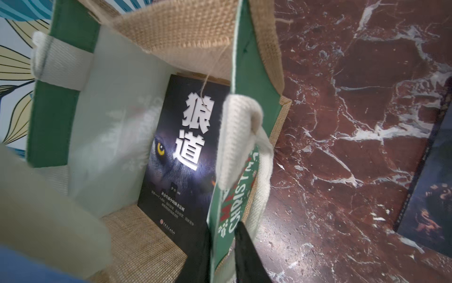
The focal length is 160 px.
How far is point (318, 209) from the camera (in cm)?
25.4
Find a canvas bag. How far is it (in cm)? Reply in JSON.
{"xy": [198, 36], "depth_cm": 9.0}
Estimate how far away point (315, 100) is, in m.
0.261
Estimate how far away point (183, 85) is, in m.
0.234
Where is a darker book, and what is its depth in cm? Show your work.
Pixel: (178, 186)
Edge pixels: (166, 234), (203, 81)
Size in pixels = sqrt((203 - 166)^2 + (234 - 81)^2) = 157 px
Actual size ≈ 20.8 cm
Depth = focal length * actual size / size in pixels = 160 * 20.8 / 157 = 21.2 cm
